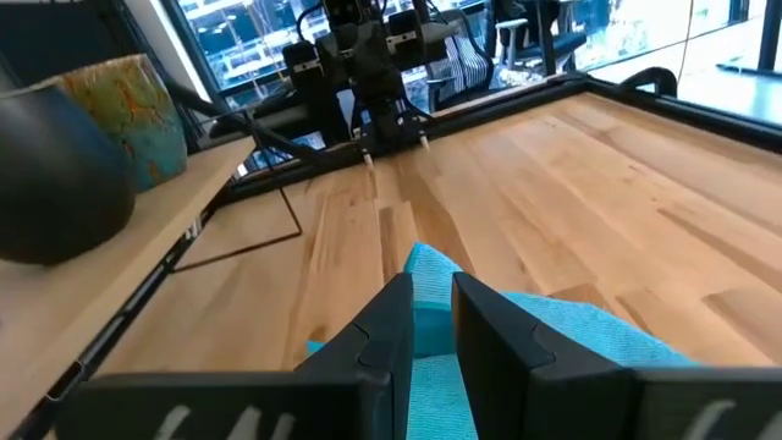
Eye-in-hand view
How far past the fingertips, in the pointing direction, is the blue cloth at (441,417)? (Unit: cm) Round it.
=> 8 cm.
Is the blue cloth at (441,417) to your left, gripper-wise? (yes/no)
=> no
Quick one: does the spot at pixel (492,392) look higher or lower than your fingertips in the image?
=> Lower.
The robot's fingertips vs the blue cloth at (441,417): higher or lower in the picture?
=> Higher.
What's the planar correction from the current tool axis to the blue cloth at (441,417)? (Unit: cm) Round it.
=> 1 cm to the right, 14 cm down.
